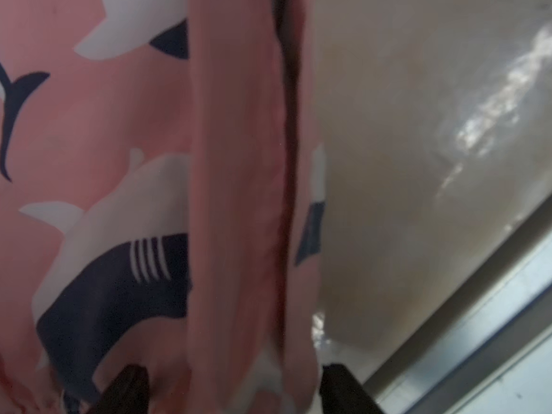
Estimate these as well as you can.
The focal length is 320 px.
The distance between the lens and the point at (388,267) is 10 cm.
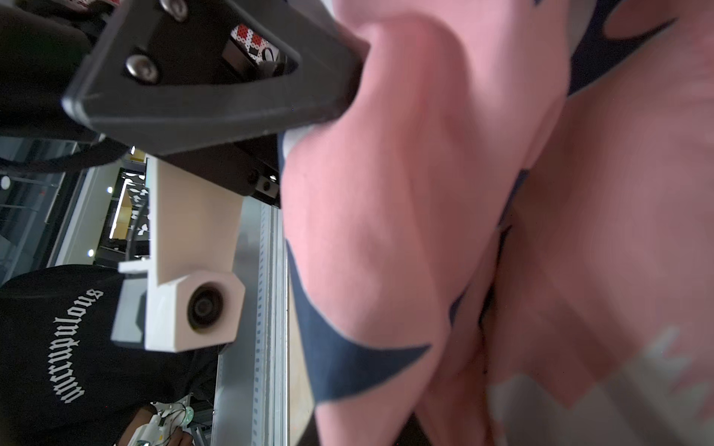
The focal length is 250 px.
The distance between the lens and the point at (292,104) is 6 cm.
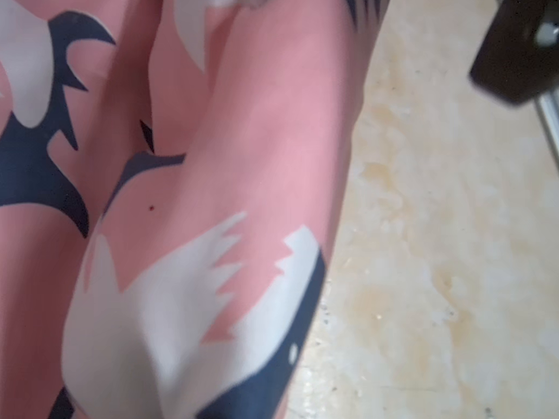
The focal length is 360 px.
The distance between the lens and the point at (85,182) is 14 cm.
